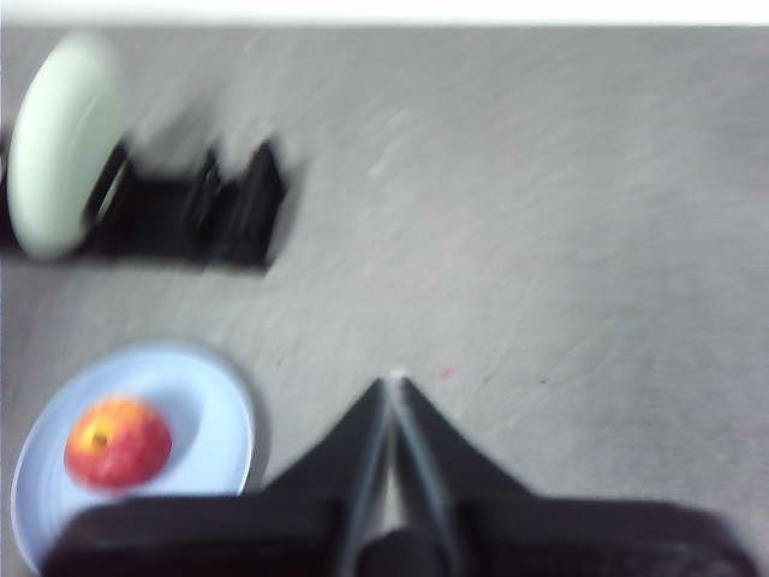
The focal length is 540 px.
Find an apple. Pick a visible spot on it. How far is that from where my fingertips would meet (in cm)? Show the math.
Where the fingertips would meet: at (393, 391), depth ~ 13.4 cm
Apple: at (115, 444), depth ~ 41.4 cm
Ahead = object depth - fingertip depth = 41.4 - 13.4 = 28.0 cm
Right of the fingertips ~ -21.1 cm
Down from the fingertips ~ 9.4 cm
Total distance = sqrt(ahead**2 + right**2 + down**2) = sqrt(28.0**2 + (-21.1)**2 + 9.4**2) = 36.3 cm
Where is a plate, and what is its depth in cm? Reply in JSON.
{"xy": [210, 421], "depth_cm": 49.0}
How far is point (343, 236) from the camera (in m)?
0.60
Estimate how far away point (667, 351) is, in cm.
50.8
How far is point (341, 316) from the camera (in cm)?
54.3
